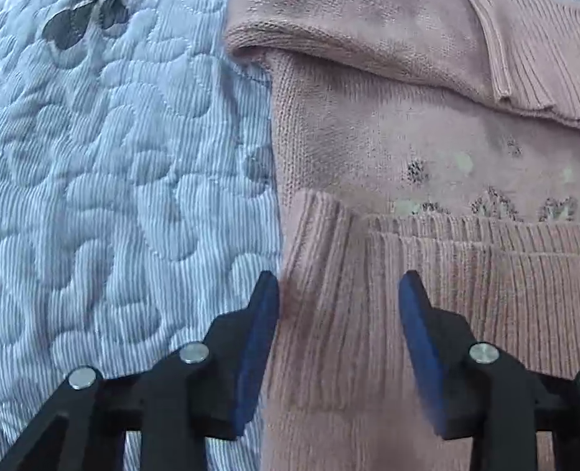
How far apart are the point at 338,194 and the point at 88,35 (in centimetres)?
15.1

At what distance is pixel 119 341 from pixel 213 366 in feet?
0.241

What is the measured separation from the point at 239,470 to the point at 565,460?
12.6cm

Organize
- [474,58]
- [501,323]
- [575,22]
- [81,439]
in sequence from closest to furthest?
[81,439], [501,323], [474,58], [575,22]

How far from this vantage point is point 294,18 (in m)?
0.161

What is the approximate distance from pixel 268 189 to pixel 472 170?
0.363 ft

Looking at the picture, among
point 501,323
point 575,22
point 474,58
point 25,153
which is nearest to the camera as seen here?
point 25,153

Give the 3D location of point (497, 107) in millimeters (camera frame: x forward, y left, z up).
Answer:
(200, -127, 77)

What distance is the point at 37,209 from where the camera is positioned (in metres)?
0.131

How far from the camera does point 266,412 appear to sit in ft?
0.441

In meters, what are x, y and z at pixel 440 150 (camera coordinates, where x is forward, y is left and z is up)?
(0.184, -0.078, 0.044)

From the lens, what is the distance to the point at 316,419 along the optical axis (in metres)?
0.135

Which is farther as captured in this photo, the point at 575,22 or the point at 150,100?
the point at 575,22

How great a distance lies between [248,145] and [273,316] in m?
0.081

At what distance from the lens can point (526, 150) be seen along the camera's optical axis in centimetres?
20.4

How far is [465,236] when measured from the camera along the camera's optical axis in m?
0.172

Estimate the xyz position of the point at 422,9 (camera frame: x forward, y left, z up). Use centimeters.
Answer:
(20.4, -8.3, 14.6)

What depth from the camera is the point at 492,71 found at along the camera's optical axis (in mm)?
193

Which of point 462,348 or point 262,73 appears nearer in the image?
point 462,348

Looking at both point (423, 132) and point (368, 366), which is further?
point (423, 132)

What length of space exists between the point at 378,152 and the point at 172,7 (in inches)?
5.37

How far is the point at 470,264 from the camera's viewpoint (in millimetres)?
166

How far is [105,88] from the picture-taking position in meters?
0.157
